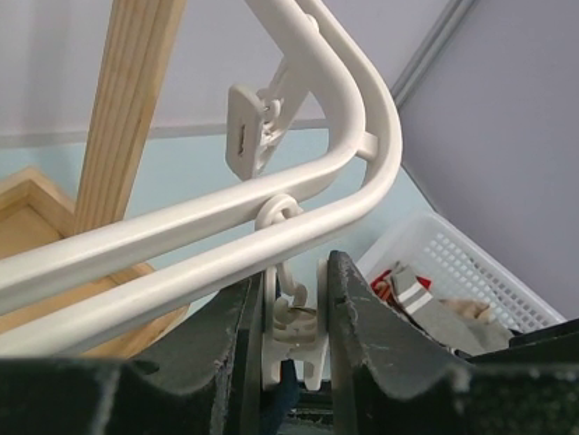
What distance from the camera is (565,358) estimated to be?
17.9cm

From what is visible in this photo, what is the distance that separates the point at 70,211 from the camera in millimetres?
597

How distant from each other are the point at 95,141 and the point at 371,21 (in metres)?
0.539

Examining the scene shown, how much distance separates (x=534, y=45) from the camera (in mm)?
815

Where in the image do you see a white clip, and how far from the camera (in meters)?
[297, 329], 0.143 meters

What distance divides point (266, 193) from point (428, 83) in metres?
0.933

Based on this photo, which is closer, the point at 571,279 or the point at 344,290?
the point at 344,290

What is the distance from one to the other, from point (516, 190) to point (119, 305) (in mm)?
872

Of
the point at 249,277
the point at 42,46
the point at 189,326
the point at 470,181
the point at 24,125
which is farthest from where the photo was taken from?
the point at 470,181

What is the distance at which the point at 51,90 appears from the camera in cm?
67.0

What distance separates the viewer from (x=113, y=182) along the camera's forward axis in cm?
49.7

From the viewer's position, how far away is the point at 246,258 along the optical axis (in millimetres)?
110

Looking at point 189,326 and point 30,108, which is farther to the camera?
point 30,108

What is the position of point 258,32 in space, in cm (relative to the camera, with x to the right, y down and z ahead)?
(-4.4, -25.8, 75.6)

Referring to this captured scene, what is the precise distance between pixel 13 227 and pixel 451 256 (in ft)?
1.824

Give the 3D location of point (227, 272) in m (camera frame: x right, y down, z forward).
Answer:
(-0.012, 0.011, 0.108)

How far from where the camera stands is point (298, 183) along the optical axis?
129 millimetres

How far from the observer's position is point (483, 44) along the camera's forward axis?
2.907ft
